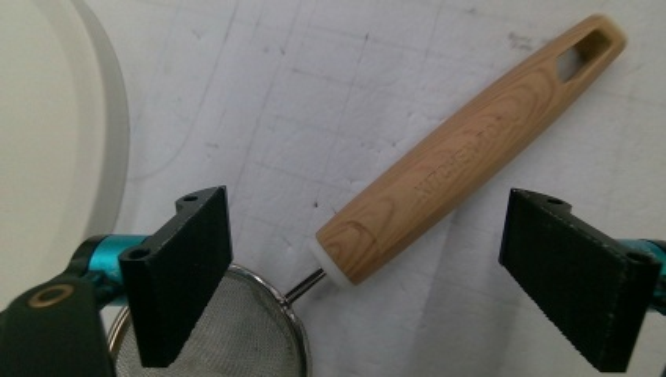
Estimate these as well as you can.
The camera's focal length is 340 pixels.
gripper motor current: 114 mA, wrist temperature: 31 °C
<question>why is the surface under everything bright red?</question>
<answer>it isn't red, it's a whitish surface with faint lines and marks.</answer>
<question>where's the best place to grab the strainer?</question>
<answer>around the middle of its handle</answer>
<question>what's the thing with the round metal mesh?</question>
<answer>it's a small strainer.</answer>
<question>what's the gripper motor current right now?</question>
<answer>the gripper motor current is 114 mA.</answer>
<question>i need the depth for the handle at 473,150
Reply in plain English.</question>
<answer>From where the picture was taken, the handle at 473,150 is about 104 mm away.</answer>
